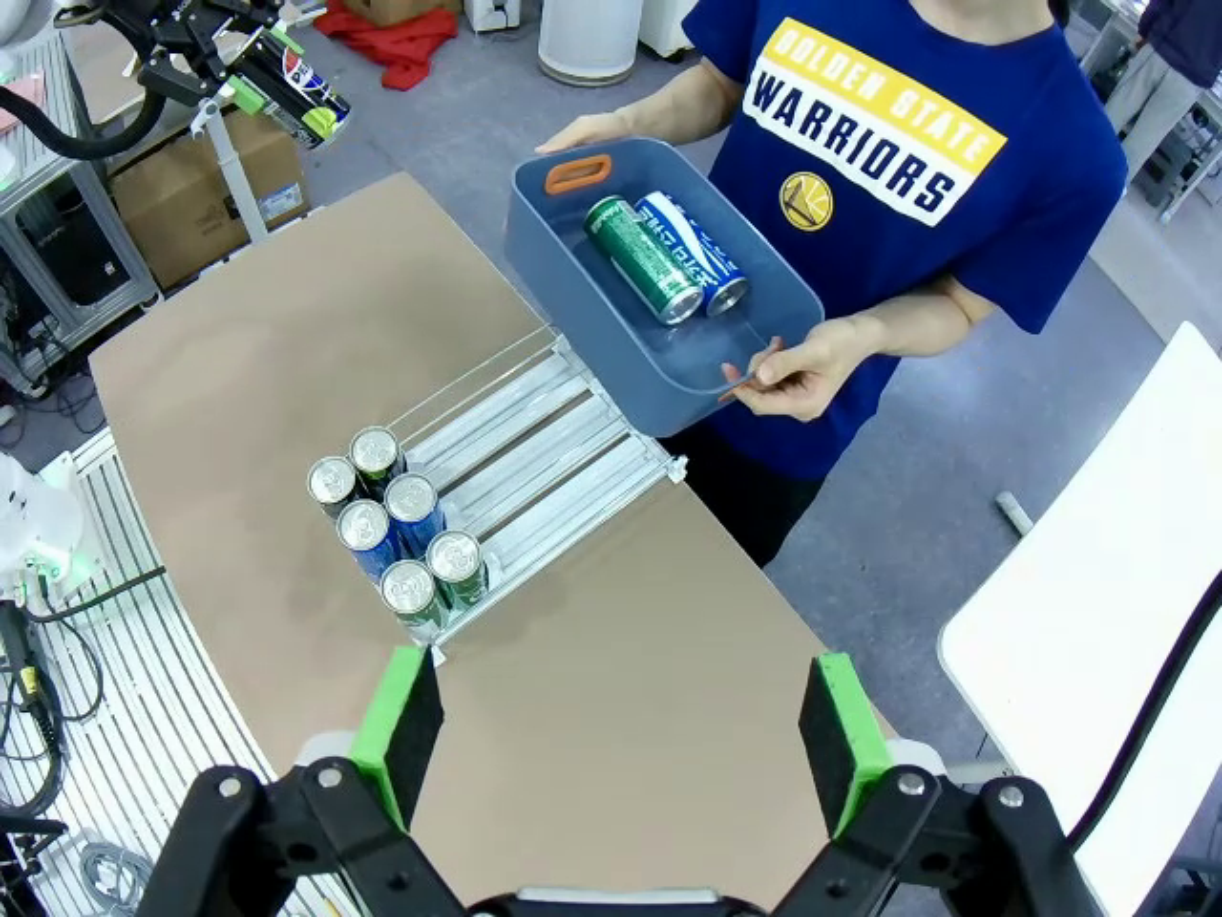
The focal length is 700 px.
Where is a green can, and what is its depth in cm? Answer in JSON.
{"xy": [638, 243], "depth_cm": 65.7}
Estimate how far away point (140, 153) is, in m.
1.931
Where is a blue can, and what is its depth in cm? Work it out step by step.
Location: (417, 520)
Edges: (393, 522), (438, 506)
Span in pixels = √((438 - 393)² + (522 - 506)²) = 48 px
True span ≈ 4.9 cm
Depth = focal length × true span / span in pixels = 700 × 4.9 / 48 = 71.5 cm
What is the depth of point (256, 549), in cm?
81.4
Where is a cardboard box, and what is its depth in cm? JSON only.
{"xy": [176, 205], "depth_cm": 189.1}
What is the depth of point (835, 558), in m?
1.704
